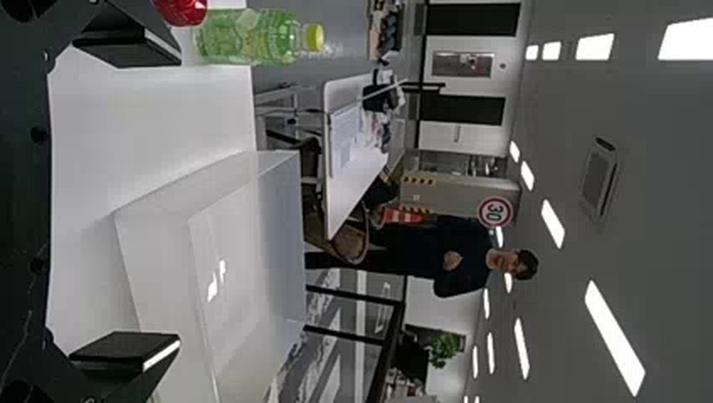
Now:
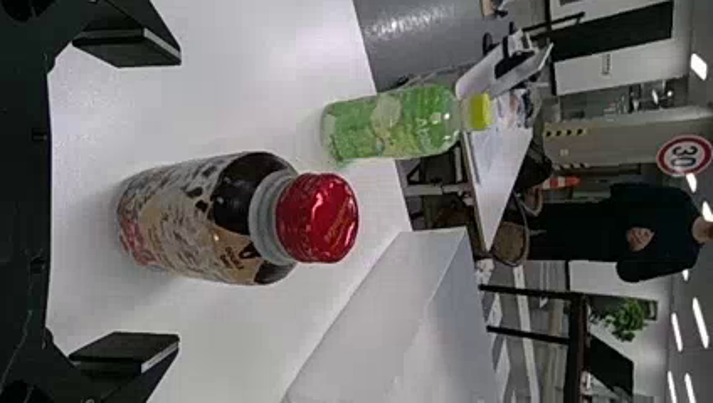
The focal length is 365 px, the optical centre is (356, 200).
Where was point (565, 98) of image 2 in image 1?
[424, 153]
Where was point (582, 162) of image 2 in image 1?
[428, 208]
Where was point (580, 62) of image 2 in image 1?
[440, 127]
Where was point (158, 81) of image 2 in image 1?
out of view
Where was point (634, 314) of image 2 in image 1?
[448, 345]
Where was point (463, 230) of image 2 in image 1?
[292, 154]
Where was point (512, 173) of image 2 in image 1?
[362, 184]
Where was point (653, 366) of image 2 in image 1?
[455, 392]
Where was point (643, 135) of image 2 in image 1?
[473, 194]
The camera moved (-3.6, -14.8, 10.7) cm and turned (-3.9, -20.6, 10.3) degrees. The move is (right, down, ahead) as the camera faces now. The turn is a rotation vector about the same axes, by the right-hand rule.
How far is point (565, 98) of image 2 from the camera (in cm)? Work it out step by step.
Same point in image 1: (424, 153)
Lens distortion: small
Corrected for the turn = (424, 153) rotated by (3.9, 20.6, -10.3) degrees = (564, 92)
Parallax in y = 92 − 98 = -6 px, too small to triangulate
Estimated depth ≈ 844.1 cm
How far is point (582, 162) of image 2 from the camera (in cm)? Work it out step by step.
Same point in image 1: (428, 208)
Lens distortion: small
Corrected for the turn = (428, 208) rotated by (3.9, 20.6, -10.3) degrees = (579, 154)
Parallax in y = 154 − 162 = -8 px, too small to triangulate
Estimated depth ≈ 698.3 cm
